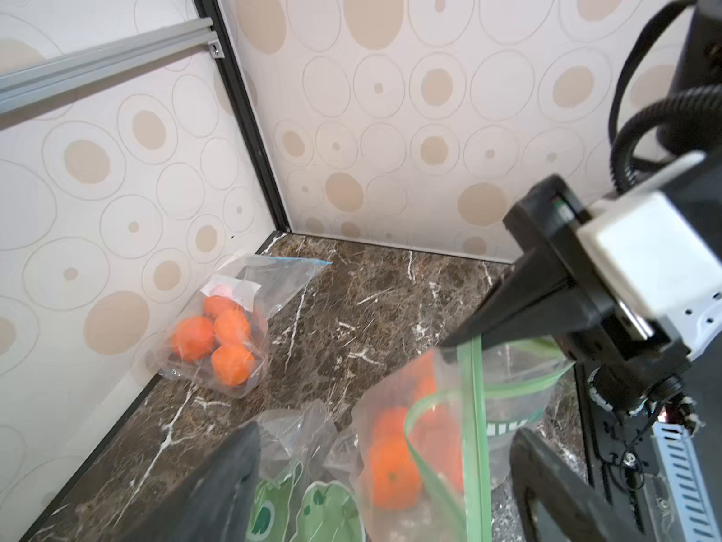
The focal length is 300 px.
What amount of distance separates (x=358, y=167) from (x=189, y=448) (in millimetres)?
596

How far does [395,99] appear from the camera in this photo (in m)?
0.594

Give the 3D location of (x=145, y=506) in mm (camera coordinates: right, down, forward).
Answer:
(-300, 308, 447)

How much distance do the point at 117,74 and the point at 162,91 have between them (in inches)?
2.80

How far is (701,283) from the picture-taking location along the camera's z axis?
0.079m

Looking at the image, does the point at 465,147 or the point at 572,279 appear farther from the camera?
the point at 465,147

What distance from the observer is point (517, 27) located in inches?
18.11

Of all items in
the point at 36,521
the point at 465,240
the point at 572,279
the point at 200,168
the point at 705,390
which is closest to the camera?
the point at 572,279

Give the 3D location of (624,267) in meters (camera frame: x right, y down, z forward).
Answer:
(0.082, -0.001, 0.089)

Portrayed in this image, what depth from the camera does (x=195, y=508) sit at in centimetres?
6.8

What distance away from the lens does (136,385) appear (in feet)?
1.933

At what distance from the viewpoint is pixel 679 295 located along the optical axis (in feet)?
0.269

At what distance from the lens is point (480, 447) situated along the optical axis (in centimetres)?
15.2

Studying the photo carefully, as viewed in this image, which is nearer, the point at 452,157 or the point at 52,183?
the point at 52,183

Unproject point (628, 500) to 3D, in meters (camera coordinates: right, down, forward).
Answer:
(0.342, 0.274, 0.364)

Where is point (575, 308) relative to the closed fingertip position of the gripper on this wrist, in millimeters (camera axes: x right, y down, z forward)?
(103, -32, 53)

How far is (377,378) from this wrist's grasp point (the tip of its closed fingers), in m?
0.446

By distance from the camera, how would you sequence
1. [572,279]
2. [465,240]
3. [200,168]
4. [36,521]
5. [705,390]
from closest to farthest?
[572,279], [705,390], [36,521], [200,168], [465,240]

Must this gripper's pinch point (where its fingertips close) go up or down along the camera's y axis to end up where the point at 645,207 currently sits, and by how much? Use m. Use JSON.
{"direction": "up", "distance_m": 0.068}

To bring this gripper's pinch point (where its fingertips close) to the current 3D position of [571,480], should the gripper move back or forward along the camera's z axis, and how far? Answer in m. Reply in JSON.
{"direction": "back", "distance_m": 0.028}

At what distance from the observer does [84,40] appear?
17.70 inches

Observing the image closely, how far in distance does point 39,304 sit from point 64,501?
26.8cm

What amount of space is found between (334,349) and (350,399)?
0.099 metres

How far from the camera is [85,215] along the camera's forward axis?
0.491m

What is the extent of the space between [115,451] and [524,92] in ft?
2.861

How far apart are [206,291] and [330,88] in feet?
1.495

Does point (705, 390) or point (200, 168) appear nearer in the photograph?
point (705, 390)
